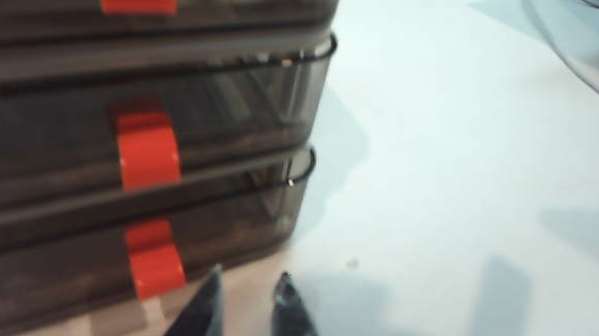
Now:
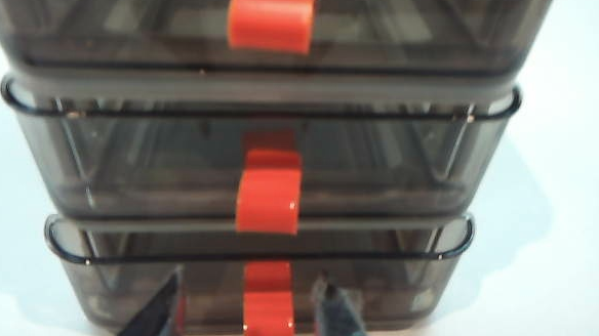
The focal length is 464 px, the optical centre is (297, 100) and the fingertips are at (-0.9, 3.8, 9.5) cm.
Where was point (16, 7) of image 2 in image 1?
out of view
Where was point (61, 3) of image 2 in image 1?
out of view
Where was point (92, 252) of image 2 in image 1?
out of view
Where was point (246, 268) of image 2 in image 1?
[126, 232]
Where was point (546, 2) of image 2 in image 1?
out of view
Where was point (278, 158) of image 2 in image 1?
[148, 120]
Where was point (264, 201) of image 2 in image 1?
[146, 159]
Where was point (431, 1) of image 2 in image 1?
out of view
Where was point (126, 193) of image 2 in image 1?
out of view
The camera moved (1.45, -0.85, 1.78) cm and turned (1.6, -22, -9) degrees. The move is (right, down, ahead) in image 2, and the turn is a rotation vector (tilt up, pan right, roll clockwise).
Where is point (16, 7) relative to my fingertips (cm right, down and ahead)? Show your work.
Same point in image 1: out of view, so can't triangulate
Estimated depth ≈ 9.8 cm
Right of the camera = (x - centre x) × depth / focal length = (16 - 297) × 9.8 / 464 = -5.9 cm
Down from the camera = (y - centre y) × depth / focal length = (7 - 100) × 9.8 / 464 = -2.0 cm
From the fingertips = (right, down, depth) - fingertips = (-5.9, -2.0, 9.8) - (-0.9, 3.8, 9.5) = (-5.0, -5.8, 0.3) cm
Between the fingers? no
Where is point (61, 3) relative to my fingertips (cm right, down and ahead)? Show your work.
Same point in image 1: out of view, so can't triangulate
Estimated depth ≈ 9.8 cm
Right of the camera = (x - centre x) × depth / focal length = (61 - 297) × 9.8 / 464 = -5.0 cm
Down from the camera = (y - centre y) × depth / focal length = (3 - 100) × 9.8 / 464 = -2.0 cm
From the fingertips = (right, down, depth) - fingertips = (-5.0, -2.0, 9.8) - (-0.9, 3.8, 9.5) = (-4.1, -5.8, 0.3) cm
Between the fingers? no
